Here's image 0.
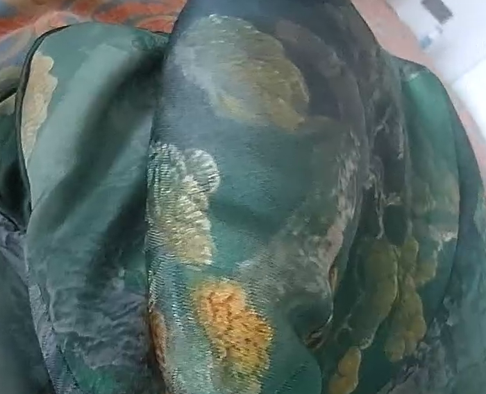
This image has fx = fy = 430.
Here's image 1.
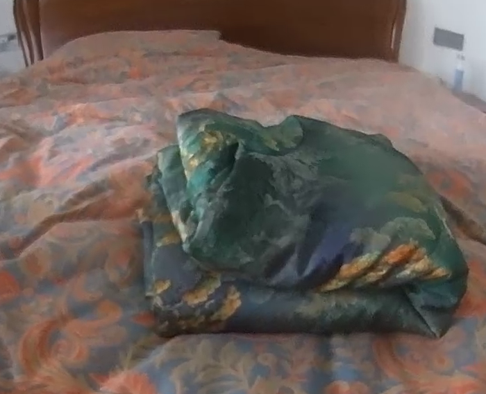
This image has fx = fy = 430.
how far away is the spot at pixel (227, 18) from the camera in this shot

roughly 1760 mm

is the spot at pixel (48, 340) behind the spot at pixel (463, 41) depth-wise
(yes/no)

no

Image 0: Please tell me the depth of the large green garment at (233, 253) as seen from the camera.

roughly 76 mm

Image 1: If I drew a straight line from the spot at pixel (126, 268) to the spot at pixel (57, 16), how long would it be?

roughly 1746 mm

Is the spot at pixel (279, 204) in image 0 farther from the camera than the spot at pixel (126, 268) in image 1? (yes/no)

no

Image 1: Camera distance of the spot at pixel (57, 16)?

roughly 1715 mm

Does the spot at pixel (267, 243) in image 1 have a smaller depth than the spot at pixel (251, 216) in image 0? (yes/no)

no

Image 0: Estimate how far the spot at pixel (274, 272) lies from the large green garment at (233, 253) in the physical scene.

roughly 8 mm

